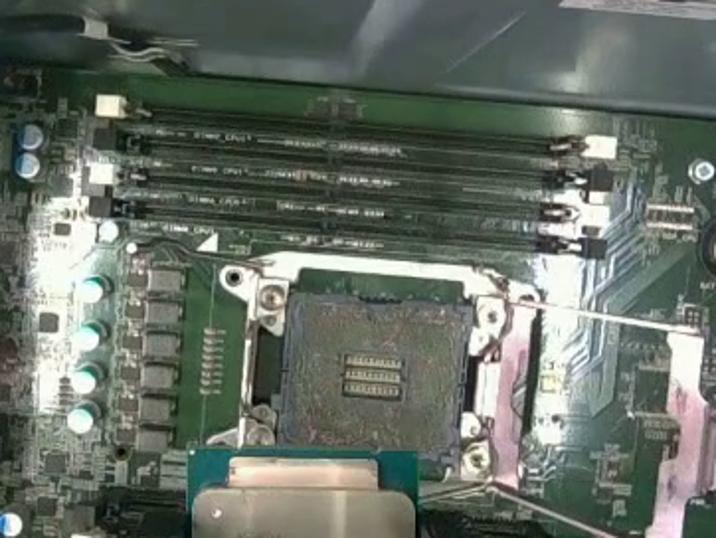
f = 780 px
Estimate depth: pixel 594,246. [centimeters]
About 24.6 centimeters from the camera.
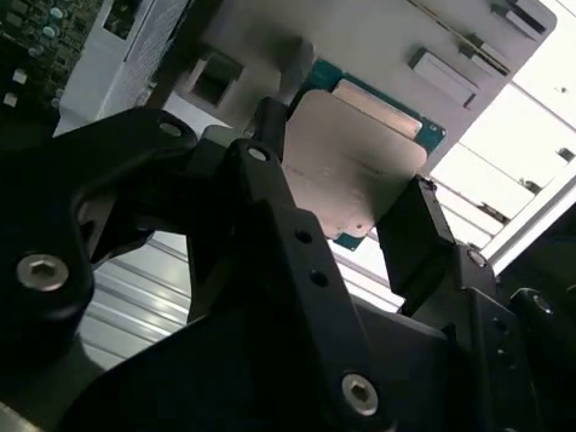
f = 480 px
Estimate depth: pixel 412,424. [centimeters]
About 7.1 centimeters from the camera.
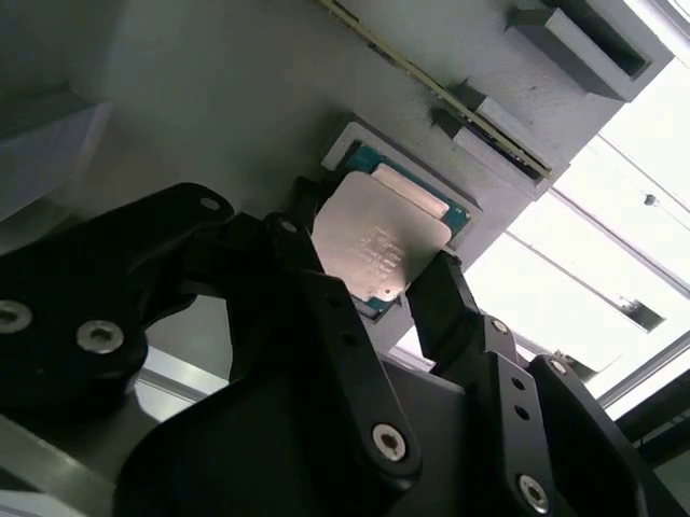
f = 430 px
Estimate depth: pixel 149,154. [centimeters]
About 14.8 centimeters from the camera.
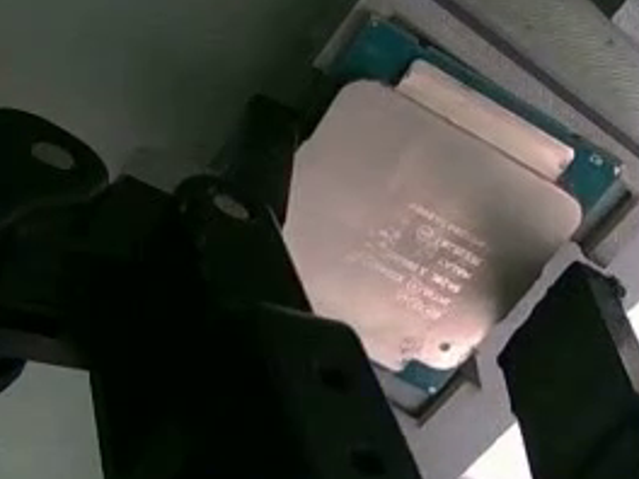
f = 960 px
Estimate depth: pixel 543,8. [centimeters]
About 14.7 centimeters from the camera.
